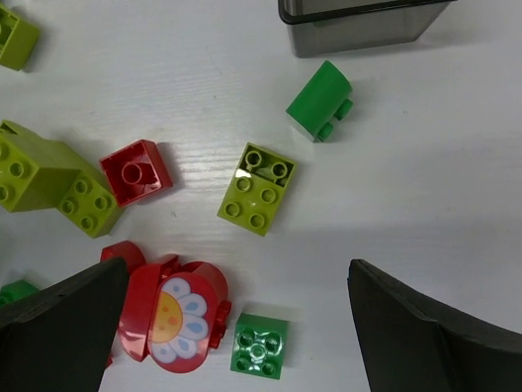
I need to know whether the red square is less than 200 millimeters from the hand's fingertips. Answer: Yep.
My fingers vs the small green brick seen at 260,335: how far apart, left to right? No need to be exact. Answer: 12 millimeters right.
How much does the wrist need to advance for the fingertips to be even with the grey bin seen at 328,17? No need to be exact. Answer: Roughly 95 millimeters.
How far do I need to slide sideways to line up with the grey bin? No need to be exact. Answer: 39 millimeters right.
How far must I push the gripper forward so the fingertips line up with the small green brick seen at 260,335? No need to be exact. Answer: Roughly 16 millimeters.
